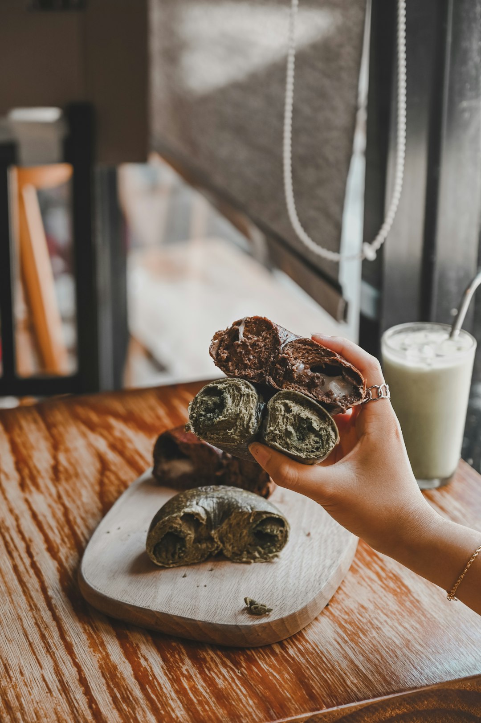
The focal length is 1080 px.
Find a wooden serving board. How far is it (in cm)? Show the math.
Location: (213, 578)
Endpoints: (79, 572), (344, 576)
Apparent size = sqrt((344 - 79)**2 + (576 - 572)**2) = 265 px
Physical size ~ 19.0 cm
Depth = focal length * physical size / apparent size = 1080 * 19.0 / 265 = 77.4 cm
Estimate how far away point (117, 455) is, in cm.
99.1
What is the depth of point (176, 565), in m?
0.790
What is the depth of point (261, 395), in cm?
71.5
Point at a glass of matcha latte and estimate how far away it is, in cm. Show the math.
Location: (429, 394)
Endpoints: (421, 322), (438, 487)
Apparent size = sqrt((438 - 421)**2 + (487 - 322)**2) = 166 px
Physical size ~ 13.9 cm
Depth = focal length * physical size / apparent size = 1080 * 13.9 / 166 = 90.4 cm
